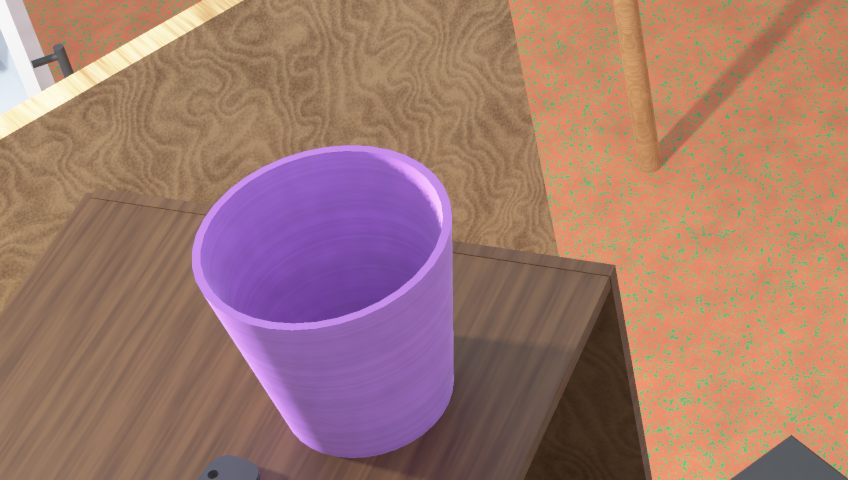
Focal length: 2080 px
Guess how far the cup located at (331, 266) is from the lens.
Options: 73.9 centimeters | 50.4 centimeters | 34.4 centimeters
73.9 centimeters

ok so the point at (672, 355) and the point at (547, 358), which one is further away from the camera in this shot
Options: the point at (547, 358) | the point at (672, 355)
the point at (672, 355)

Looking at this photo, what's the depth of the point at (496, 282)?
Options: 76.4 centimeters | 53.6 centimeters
76.4 centimeters

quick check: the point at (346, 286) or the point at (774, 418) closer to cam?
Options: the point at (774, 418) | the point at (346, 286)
the point at (346, 286)

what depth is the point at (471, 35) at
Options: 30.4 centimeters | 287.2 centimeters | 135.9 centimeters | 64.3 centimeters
135.9 centimeters

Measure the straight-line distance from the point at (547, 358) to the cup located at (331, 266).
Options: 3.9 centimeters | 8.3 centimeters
8.3 centimeters

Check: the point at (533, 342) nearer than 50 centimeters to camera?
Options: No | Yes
No

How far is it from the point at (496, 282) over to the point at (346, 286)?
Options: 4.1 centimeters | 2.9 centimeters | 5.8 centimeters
5.8 centimeters

